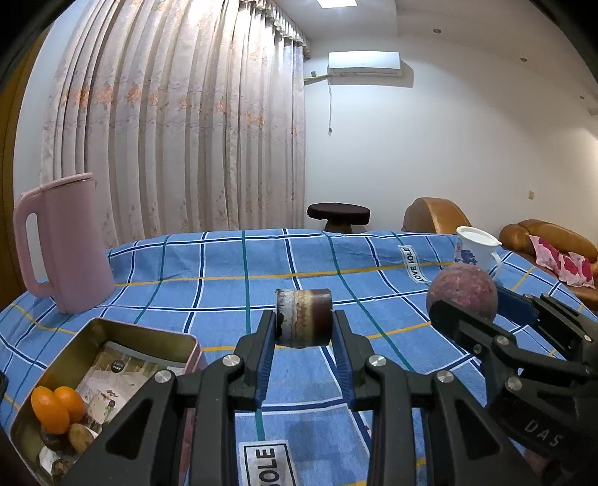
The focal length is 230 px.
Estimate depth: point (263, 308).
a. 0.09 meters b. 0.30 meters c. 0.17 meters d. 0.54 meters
b
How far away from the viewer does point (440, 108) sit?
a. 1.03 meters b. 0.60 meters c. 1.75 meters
c
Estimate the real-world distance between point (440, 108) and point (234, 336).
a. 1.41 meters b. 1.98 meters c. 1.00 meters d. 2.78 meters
d
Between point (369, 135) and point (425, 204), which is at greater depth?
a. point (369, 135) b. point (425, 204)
a
